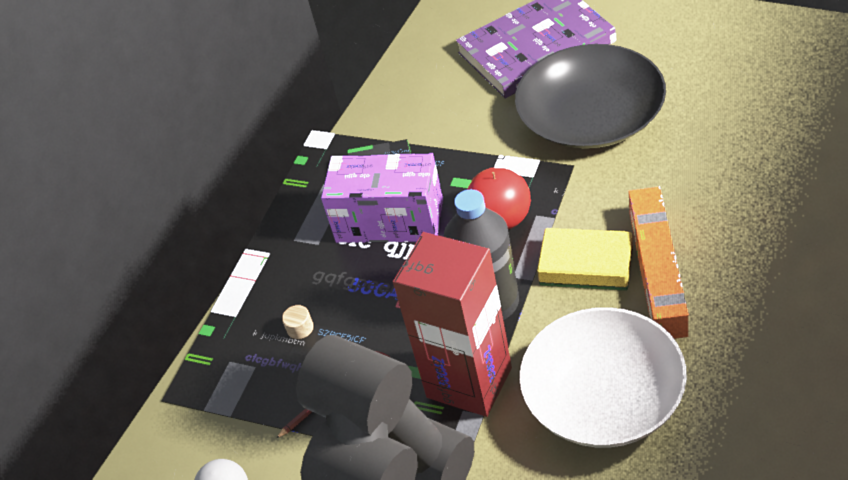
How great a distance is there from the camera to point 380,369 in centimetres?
86.2

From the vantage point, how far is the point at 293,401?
1.32m

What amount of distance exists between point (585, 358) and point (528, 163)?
0.32 m

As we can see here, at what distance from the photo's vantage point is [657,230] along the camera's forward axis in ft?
4.40

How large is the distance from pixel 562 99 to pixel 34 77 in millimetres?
680

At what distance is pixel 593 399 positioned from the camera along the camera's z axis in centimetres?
125.2

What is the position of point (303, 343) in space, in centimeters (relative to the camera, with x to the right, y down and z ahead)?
(-13.9, 12.0, 136.8)

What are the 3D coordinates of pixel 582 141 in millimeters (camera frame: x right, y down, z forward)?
(201, -125, 1503)

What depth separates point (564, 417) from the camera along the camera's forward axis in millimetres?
1239

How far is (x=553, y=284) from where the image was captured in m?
1.36

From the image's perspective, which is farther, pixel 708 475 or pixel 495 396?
pixel 495 396

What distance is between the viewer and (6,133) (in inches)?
58.30

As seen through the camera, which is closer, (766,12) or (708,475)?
(708,475)

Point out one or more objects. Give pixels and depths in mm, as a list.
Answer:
- cylinder (297, 322): 1357 mm

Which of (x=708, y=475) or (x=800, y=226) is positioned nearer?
(x=708, y=475)

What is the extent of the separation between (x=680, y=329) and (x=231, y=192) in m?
0.93

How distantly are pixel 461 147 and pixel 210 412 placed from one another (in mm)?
477

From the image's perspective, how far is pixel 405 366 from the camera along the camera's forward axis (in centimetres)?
88.1
